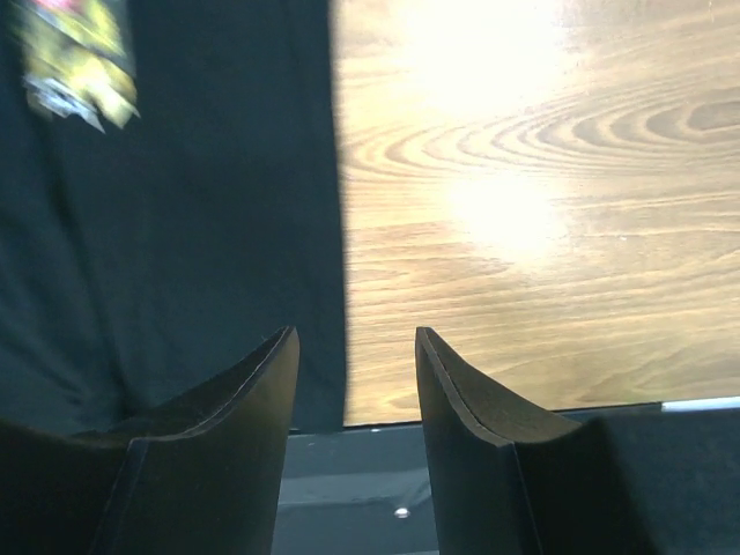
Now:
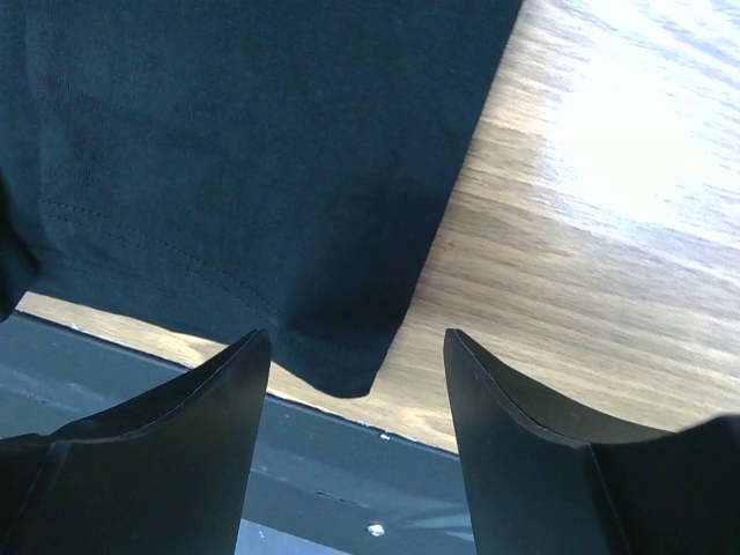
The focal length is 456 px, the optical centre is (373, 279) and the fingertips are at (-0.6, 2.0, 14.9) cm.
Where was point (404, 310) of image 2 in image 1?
[347, 334]
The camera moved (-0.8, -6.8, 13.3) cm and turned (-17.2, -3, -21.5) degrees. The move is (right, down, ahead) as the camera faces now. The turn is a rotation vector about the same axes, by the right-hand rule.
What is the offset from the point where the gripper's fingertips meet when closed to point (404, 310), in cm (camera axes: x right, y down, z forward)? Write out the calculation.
Match in image 1: (347, 334)
Lens distortion: small
Corrected for the turn = (347, 334) rotated by (17.2, 3, 21.5) degrees = (378, 190)
Parallax in y = 190 - 310 = -120 px
Pixels from centre = 190 - 279 = -89 px
Depth = (focal length * move down - pixels from centre * move ahead) / parallax = (456 * (-6.8) - (-89) * 13.3) / (-120) = (-3100.8 - (-1183.7)) / (-120) = -1917.1 / (-120) = 16.0 cm
Right of the camera = (x - centre x) * depth / focal length = (404 - 373) * 16.0 / 456 = 1.1 cm
Down from the camera = (y - centre y) * depth / focal length = (310 - 279) * 16.0 / 456 = 1.1 cm
From the fingertips = (right, down, depth) - fingertips = (1.1, 1.1, 16.0) - (-0.6, 2.0, 14.9) = (1.7, -0.9, 1.1) cm
Between the fingers? maybe
